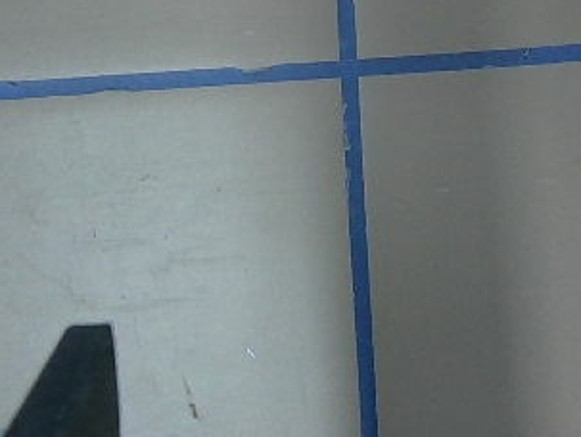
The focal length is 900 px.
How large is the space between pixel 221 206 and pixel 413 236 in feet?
0.364

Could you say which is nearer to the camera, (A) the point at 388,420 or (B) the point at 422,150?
(B) the point at 422,150

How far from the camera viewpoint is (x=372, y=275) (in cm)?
52.1

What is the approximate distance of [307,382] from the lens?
534 millimetres

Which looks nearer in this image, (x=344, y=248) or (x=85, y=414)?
(x=85, y=414)

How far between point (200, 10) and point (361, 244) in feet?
0.527

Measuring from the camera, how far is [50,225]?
51.4 cm

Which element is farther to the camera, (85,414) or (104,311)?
(104,311)

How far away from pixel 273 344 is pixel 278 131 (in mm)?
124

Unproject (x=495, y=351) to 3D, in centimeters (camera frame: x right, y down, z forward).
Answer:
(12.0, 7.7, 53.1)

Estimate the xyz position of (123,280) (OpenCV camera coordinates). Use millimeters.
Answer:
(-95, 35, 521)

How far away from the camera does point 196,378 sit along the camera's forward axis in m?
0.533

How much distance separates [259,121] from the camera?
50.3 centimetres

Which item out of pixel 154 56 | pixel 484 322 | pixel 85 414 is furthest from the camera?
pixel 484 322

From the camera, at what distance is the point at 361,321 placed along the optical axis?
0.526 metres

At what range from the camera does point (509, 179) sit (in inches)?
20.07

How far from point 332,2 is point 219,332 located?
0.199m

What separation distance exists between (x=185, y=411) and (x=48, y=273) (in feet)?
0.368

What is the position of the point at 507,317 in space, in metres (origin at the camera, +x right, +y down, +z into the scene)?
(0.126, 0.057, 0.526)

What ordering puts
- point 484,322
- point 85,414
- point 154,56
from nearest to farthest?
point 85,414
point 154,56
point 484,322

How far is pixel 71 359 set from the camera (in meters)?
0.133

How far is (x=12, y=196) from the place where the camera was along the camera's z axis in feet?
1.676

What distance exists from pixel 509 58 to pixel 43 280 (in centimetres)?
29.3
